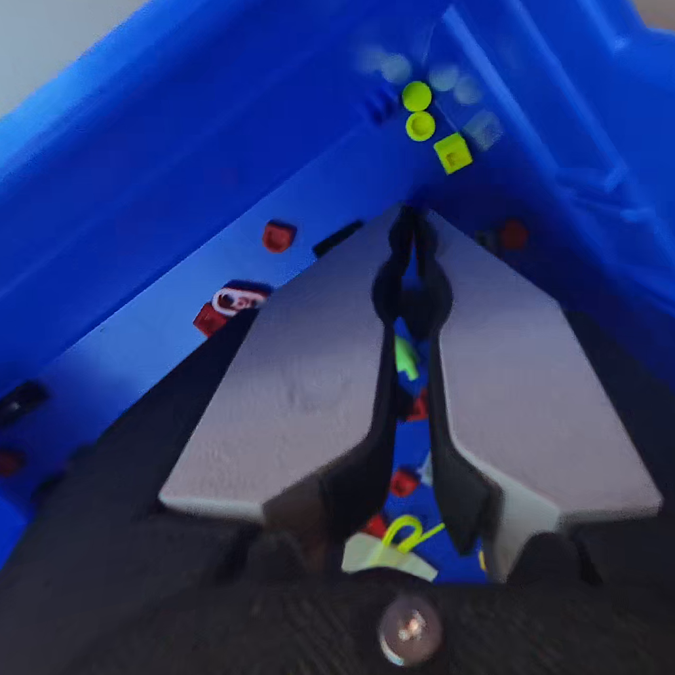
Query: depth of the spot at pixel (478, 175) relative to the spot at pixel (331, 347), how much more
[cm] Tell me briefly.
Result: Looks like 5.4 cm.
Query: For this image, determine the depth of the spot at pixel (320, 38). [cm] Tell me briefly.
Result: Looks like 7.0 cm.
Query: Now determine: the spot at pixel (385, 485) or the spot at pixel (413, 384), which is farther from the camera? Answer in a sentence.
Result: My answer is the spot at pixel (413, 384).
Query: I need to know: is the spot at pixel (238, 285) nearer the camera than the spot at pixel (272, 510) is?
Result: no
